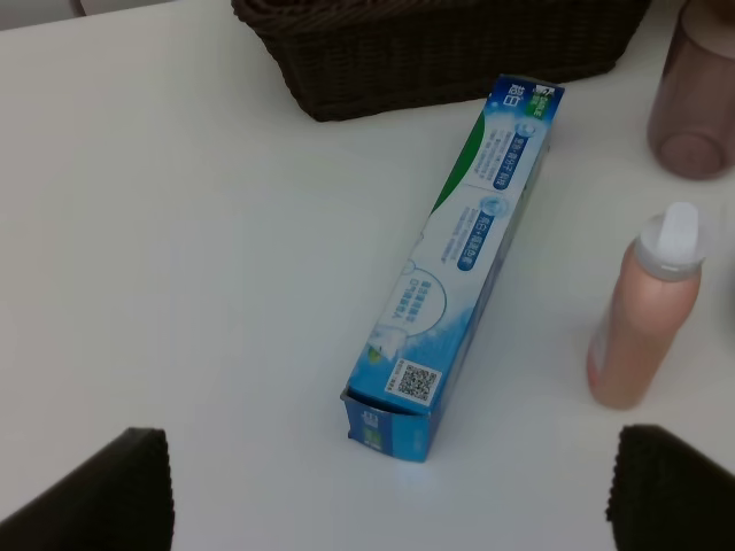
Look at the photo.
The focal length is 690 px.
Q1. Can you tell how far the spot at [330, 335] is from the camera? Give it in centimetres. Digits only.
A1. 39.7

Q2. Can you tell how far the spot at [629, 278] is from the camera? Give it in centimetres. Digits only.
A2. 30.1

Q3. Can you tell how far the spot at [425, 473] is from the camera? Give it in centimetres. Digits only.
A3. 34.9

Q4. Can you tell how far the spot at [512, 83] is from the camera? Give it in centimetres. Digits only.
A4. 42.8

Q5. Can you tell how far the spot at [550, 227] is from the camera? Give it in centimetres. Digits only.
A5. 43.5

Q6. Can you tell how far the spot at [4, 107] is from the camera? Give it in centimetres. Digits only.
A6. 52.1

